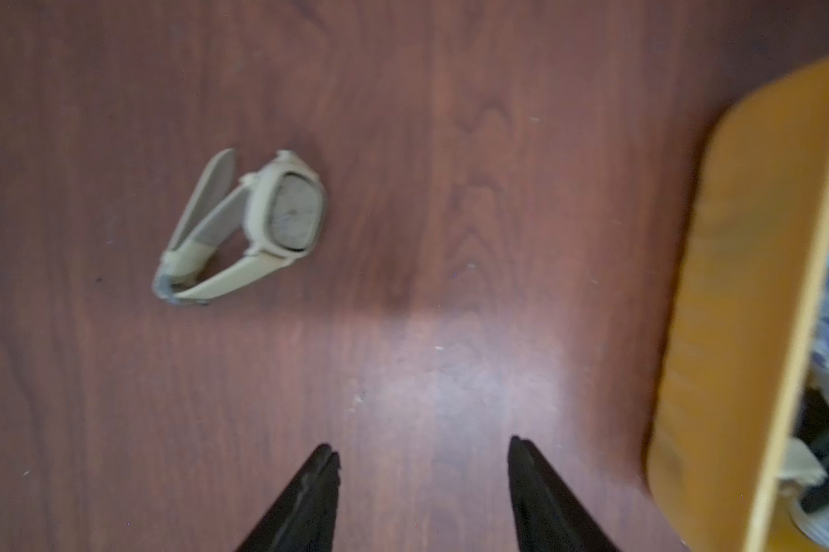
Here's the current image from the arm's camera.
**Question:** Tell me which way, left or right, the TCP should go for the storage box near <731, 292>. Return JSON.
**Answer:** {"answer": "right"}

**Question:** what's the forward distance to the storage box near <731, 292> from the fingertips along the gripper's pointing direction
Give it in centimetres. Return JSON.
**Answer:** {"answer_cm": 5.4}

